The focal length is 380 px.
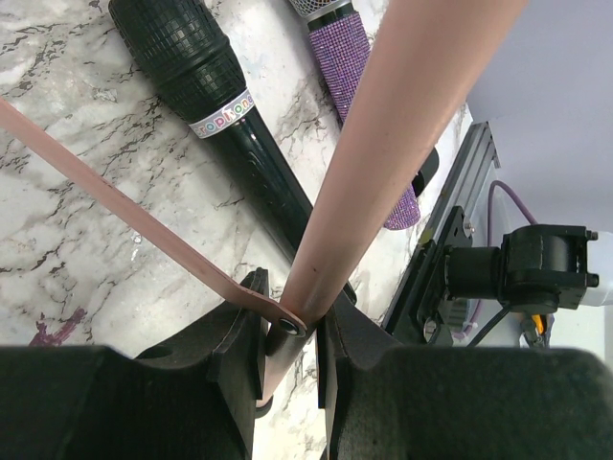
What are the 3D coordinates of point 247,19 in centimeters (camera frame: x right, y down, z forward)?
(-4.2, -14.4, 24.9)

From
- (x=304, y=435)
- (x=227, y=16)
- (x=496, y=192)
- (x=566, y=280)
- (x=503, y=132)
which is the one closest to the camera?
(x=227, y=16)

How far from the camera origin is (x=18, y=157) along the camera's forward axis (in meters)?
0.151

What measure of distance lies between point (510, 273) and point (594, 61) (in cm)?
35.0

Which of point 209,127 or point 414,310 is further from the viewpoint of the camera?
point 414,310

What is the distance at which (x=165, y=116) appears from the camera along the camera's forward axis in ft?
0.660

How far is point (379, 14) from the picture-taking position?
0.387m

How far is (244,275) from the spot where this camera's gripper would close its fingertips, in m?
0.094

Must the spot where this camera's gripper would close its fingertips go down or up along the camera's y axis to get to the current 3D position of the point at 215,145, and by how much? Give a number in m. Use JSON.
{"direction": "up", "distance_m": 0.066}

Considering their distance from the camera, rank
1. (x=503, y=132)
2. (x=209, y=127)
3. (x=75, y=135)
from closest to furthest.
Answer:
(x=75, y=135) < (x=209, y=127) < (x=503, y=132)

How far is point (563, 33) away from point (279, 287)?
534mm

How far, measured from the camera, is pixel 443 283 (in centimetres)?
44.6

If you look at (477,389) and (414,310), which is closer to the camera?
(477,389)

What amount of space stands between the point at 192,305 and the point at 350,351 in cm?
15.4

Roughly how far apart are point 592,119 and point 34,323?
69.6cm

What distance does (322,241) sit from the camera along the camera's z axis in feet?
0.267

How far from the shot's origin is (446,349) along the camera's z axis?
0.112ft

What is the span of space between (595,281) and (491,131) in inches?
14.56

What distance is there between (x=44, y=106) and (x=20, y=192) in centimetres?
3.8

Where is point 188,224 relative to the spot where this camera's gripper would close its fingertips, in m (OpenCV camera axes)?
(-0.061, -0.024, 0.059)

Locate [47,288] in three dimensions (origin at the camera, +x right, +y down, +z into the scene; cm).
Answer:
(-11.1, 2.3, 15.7)

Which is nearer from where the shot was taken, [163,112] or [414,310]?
[163,112]

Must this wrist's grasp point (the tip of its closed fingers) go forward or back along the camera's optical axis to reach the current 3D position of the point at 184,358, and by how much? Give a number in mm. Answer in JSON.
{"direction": "back", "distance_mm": 82}

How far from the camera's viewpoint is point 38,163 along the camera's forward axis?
0.513 ft

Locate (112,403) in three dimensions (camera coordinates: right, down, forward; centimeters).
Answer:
(-2.1, 1.8, 3.9)

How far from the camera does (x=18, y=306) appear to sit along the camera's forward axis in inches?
5.87

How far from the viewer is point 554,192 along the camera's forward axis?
0.652m
